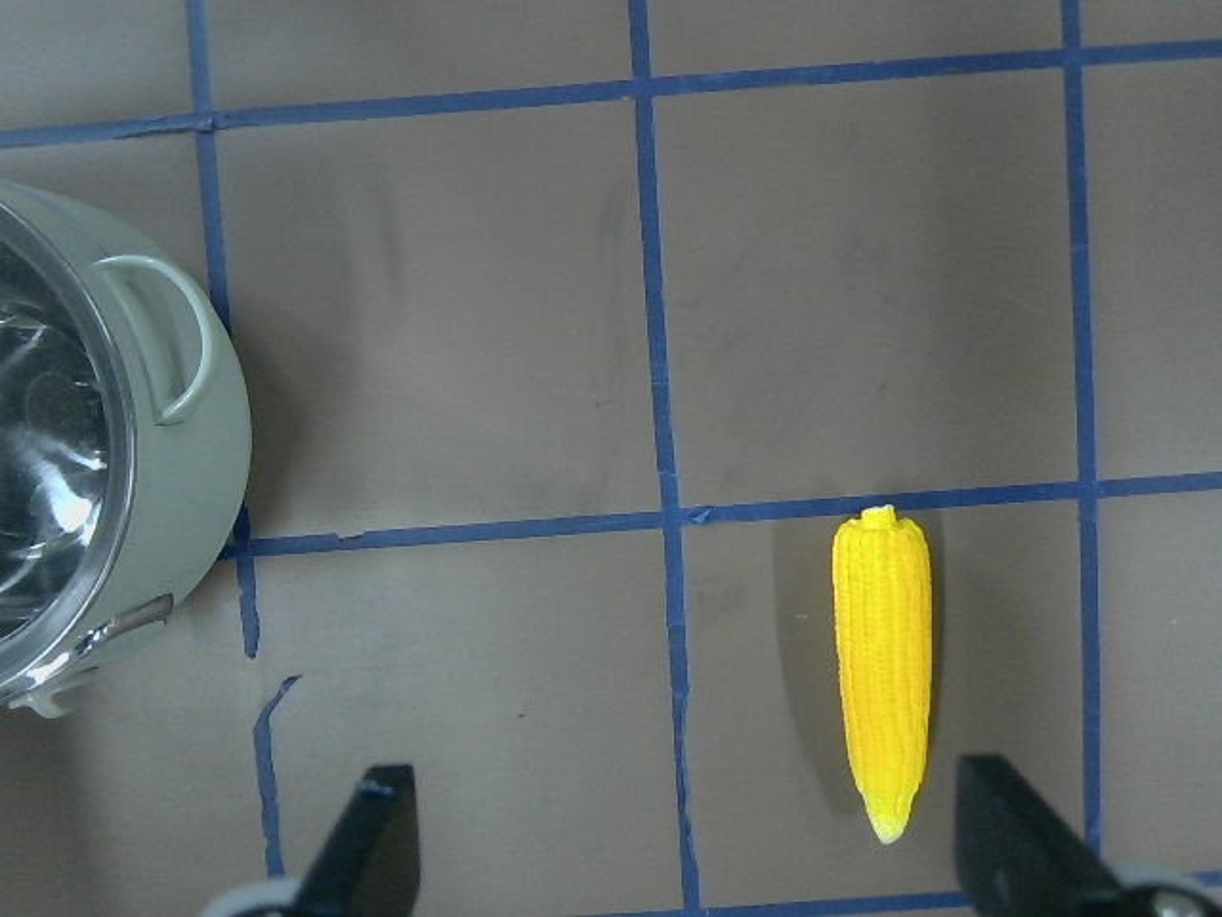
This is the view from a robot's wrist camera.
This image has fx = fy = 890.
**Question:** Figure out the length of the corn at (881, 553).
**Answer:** 0.187 metres

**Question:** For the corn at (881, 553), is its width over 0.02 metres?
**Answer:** Yes

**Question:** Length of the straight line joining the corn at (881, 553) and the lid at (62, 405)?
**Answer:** 0.432 metres

